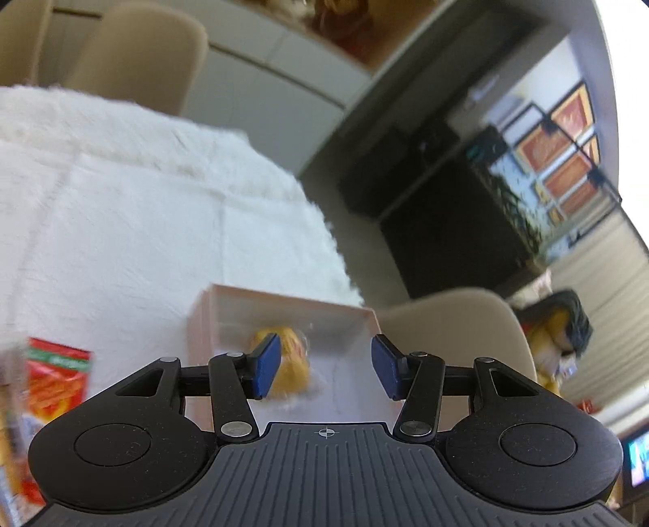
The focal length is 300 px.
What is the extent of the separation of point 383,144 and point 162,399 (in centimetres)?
227.6

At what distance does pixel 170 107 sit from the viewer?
695mm

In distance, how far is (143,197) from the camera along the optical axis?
31.3cm

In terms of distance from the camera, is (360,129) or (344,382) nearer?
(344,382)

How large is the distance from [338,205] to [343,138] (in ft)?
3.780

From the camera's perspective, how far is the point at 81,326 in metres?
0.197

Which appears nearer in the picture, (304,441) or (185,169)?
(304,441)

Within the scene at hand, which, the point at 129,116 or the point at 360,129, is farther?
the point at 360,129

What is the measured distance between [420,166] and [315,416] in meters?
2.097

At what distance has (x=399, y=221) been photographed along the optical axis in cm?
233.2

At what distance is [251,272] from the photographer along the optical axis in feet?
1.180

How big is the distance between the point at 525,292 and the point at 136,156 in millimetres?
2388

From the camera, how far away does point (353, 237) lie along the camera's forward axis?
2133 mm

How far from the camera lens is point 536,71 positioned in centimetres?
141.1

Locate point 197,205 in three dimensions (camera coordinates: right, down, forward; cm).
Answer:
(-16.5, -8.1, 36.1)

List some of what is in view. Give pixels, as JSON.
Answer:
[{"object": "red carton", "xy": [57, 381]}]

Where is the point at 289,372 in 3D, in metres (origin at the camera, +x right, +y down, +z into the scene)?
(-0.034, 0.097, 0.272)

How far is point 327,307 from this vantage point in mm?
319
